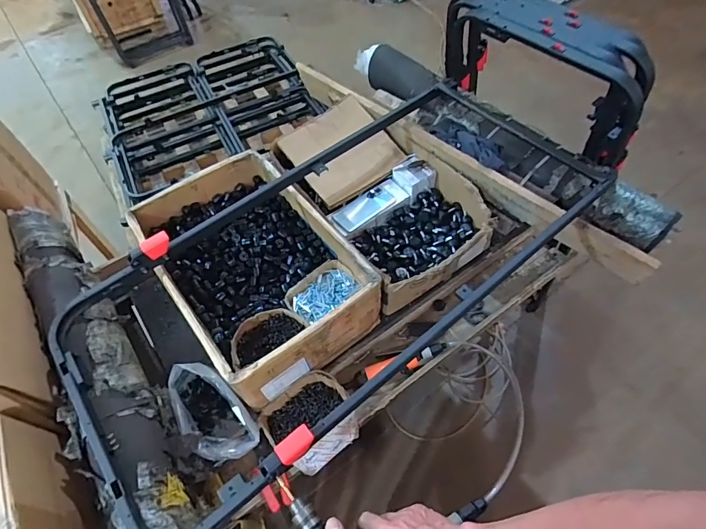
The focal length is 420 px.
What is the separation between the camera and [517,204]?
1.03 m

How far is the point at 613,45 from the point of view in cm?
98.4

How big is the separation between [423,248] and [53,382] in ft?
2.68

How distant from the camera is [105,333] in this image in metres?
0.80

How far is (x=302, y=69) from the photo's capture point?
4.377 feet

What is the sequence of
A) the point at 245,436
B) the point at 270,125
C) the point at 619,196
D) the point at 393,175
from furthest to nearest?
the point at 270,125
the point at 393,175
the point at 619,196
the point at 245,436

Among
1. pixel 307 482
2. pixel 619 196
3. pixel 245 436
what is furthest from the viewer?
pixel 307 482

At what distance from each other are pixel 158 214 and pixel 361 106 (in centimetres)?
61.7

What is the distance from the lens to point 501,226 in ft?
3.63

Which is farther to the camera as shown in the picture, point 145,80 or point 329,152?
point 145,80

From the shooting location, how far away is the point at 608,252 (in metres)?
0.91

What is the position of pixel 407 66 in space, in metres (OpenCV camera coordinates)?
(0.165, -0.597, 1.263)

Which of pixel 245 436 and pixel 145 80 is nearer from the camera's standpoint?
pixel 245 436

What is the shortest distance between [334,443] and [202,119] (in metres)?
2.05

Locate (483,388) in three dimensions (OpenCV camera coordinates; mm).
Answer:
(491, 470, 1585)

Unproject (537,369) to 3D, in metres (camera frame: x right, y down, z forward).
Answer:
(0.701, 0.401, 1.596)

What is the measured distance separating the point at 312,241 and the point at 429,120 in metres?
0.49

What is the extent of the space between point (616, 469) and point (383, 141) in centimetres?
134.0

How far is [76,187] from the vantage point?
95.46 inches

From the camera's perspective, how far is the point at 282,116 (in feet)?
8.08

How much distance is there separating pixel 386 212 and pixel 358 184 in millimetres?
106

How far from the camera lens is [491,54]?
2180 mm

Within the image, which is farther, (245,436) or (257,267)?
(257,267)
